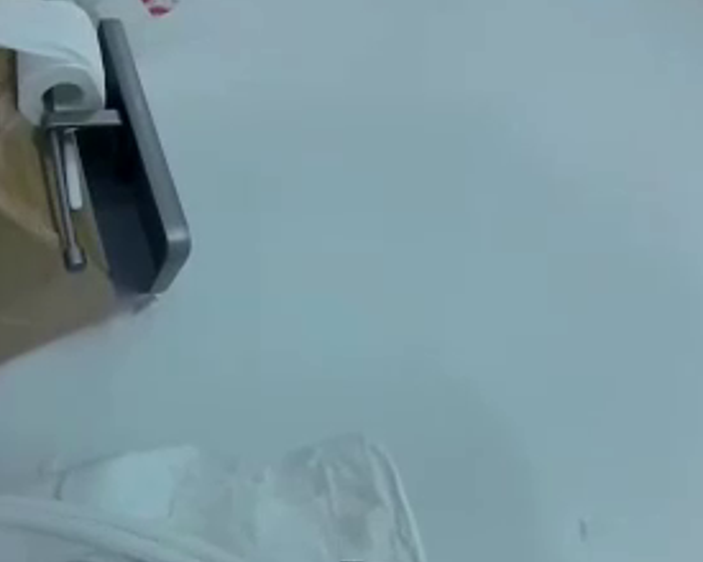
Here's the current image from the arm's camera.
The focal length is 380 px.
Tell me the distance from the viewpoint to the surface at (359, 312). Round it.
41 centimetres

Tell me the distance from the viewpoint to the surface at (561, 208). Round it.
50 centimetres

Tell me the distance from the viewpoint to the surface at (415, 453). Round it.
36 centimetres

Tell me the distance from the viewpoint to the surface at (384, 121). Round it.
51 centimetres

